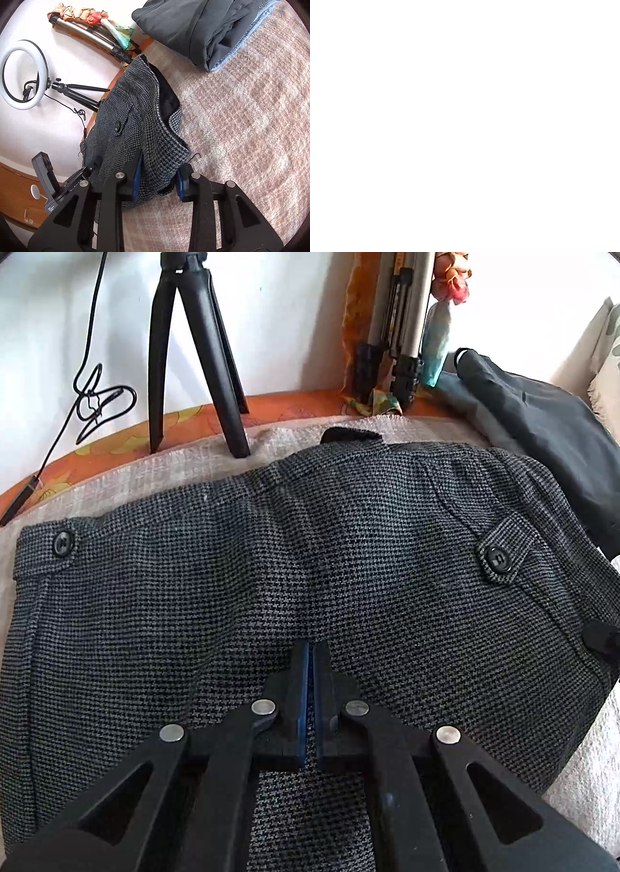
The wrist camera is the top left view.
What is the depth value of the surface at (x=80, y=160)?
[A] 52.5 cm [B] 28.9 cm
[A] 52.5 cm
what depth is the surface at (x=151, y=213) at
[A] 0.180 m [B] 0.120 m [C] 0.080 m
[B] 0.120 m
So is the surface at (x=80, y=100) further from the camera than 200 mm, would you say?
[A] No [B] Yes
[B] Yes
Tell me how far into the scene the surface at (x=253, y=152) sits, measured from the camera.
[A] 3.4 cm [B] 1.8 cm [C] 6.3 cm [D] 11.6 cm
[C] 6.3 cm
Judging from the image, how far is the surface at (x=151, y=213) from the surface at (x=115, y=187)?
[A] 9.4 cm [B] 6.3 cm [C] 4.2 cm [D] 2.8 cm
[A] 9.4 cm
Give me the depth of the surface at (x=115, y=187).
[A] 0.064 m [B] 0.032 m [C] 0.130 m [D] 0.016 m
[A] 0.064 m
